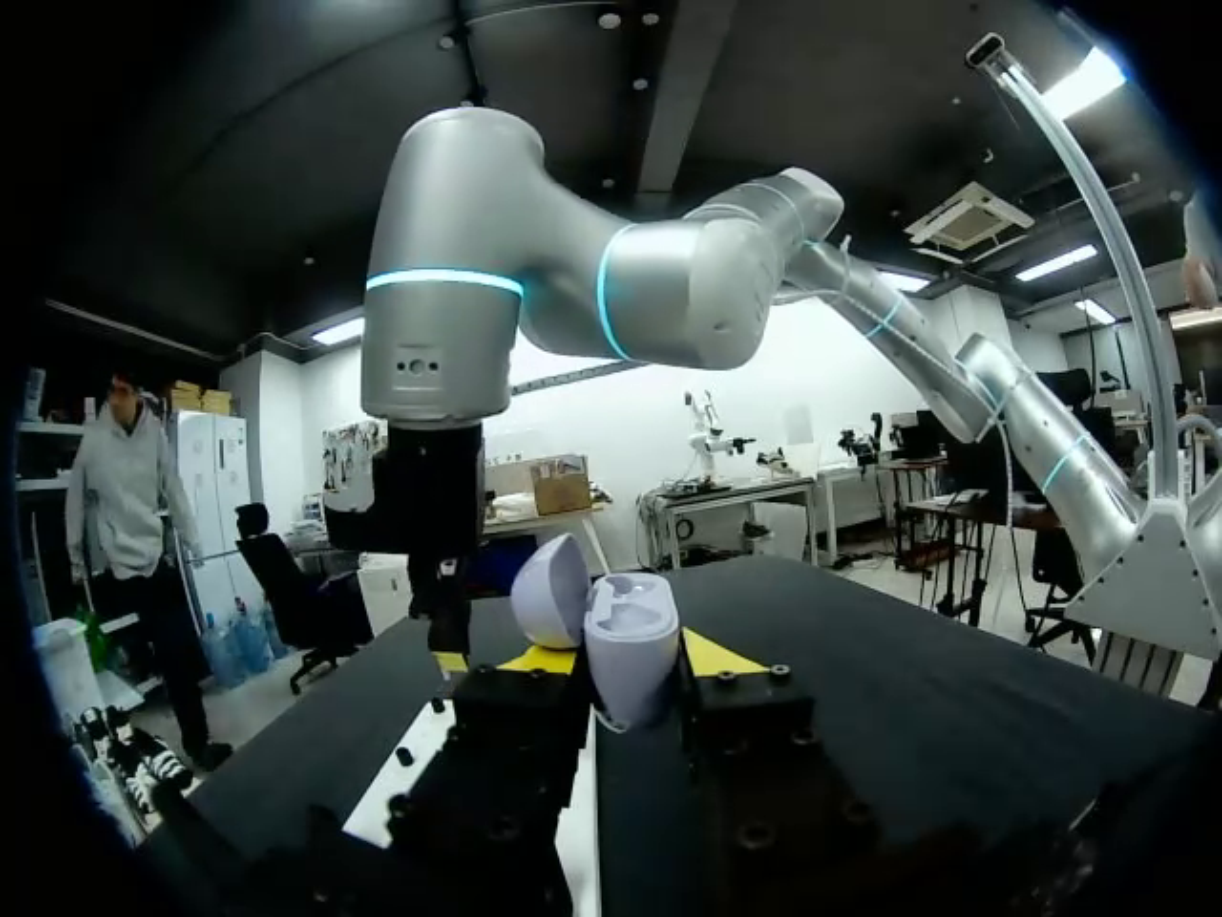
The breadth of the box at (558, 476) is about 1.1 ft.
